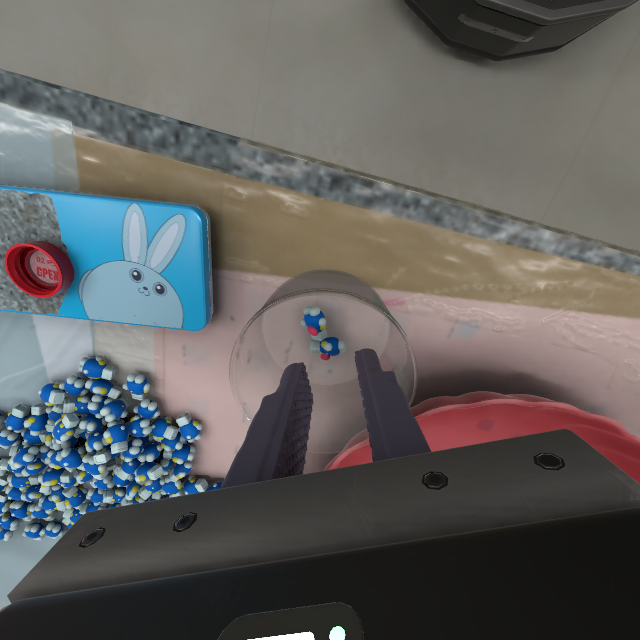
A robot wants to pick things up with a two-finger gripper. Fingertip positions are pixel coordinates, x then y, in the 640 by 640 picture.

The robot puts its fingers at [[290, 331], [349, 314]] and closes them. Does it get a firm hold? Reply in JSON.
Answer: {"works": true}

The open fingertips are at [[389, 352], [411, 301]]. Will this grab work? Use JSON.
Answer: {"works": false, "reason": "misses"}

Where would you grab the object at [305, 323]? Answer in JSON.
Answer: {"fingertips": [[290, 335], [357, 318]]}

